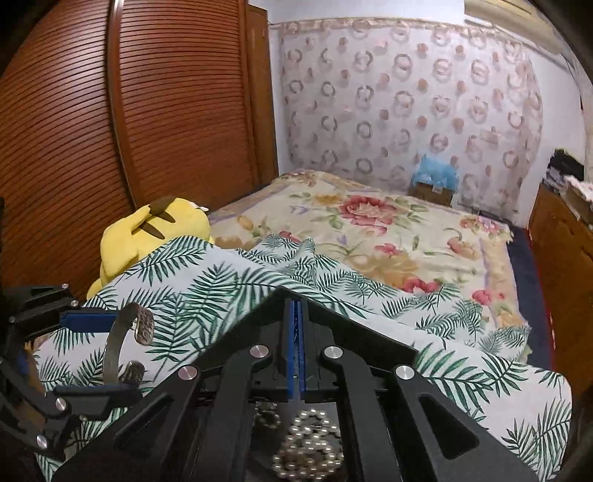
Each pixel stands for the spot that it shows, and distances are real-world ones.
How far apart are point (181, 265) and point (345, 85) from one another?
191.6 centimetres

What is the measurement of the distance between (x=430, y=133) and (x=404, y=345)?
1870 millimetres

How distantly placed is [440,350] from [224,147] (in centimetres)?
114.8

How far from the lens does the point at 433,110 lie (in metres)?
1.270

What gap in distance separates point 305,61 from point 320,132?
714 mm

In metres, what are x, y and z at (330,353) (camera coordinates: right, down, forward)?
(0.013, 0.038, 0.077)

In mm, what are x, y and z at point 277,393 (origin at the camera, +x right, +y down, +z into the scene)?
(-6, 48, 65)

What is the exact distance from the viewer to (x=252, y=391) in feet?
0.211

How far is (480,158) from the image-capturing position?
4.031ft

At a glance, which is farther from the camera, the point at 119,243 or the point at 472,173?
the point at 472,173

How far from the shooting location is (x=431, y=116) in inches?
51.30

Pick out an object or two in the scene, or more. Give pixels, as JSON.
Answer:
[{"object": "wooden wardrobe", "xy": [111, 130]}, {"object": "bangle", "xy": [119, 341]}]

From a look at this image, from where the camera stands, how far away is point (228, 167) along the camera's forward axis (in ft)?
3.538

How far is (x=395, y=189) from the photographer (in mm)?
1791

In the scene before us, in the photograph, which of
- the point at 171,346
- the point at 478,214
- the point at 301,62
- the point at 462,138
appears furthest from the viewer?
the point at 301,62

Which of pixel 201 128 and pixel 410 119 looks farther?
pixel 410 119

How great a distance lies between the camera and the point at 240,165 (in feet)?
3.784

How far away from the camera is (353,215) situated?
98.4cm
